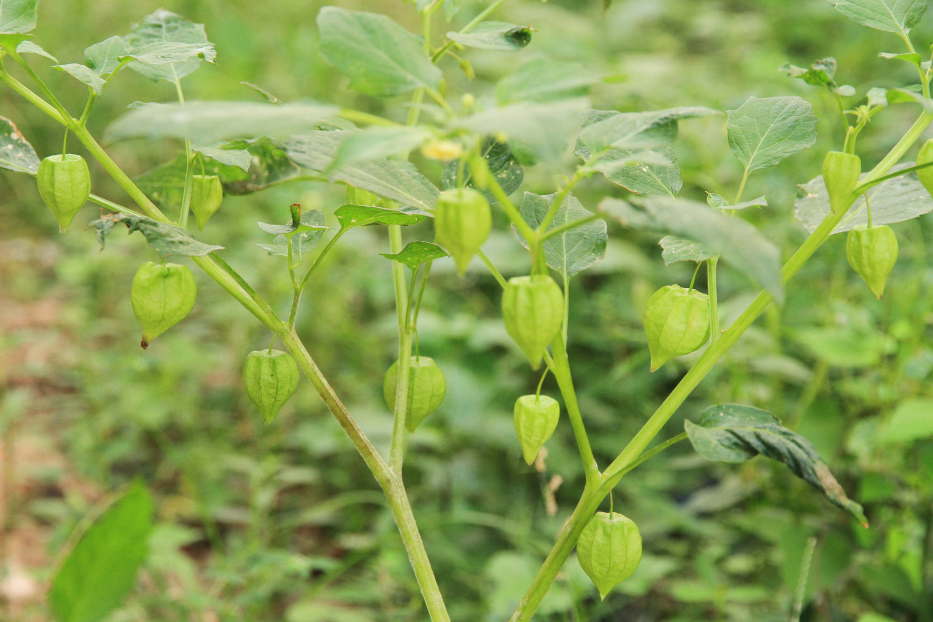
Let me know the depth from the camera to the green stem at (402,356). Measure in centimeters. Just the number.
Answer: 37.2
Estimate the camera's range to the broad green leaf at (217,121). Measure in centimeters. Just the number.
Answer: 24.6
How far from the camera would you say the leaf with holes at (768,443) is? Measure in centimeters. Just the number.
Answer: 32.2
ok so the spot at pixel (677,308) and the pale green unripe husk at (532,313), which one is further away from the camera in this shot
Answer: spot at pixel (677,308)
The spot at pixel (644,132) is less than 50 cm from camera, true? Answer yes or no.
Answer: Yes
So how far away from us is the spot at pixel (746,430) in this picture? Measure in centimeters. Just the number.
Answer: 33.0
